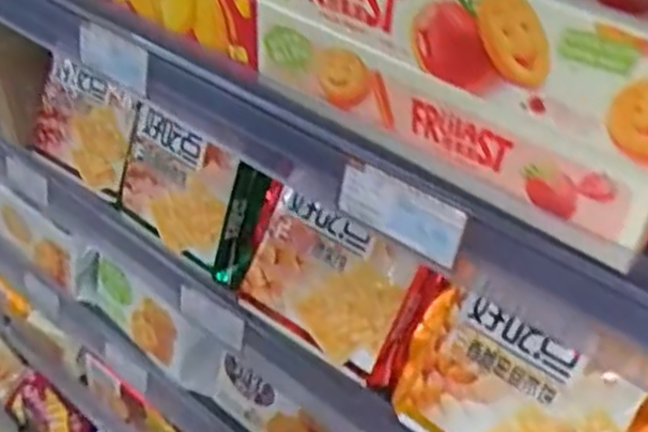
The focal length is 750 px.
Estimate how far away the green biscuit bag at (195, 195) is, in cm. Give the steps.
Edge pixels: (141, 104), (235, 286)
Actual size ≈ 17.0 cm
Size in pixels = √((235 − 141)² + (286 − 104)²) = 205 px
Depth = focal length × actual size ÷ size in pixels = 750 × 17.0 ÷ 205 = 62.2 cm
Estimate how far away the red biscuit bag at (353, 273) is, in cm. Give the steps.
Edge pixels: (255, 232), (418, 323)
Actual size ≈ 13.7 cm
Size in pixels = √((418 − 255)² + (323 − 232)²) = 187 px
Depth = focal length × actual size ÷ size in pixels = 750 × 13.7 ÷ 187 = 54.9 cm
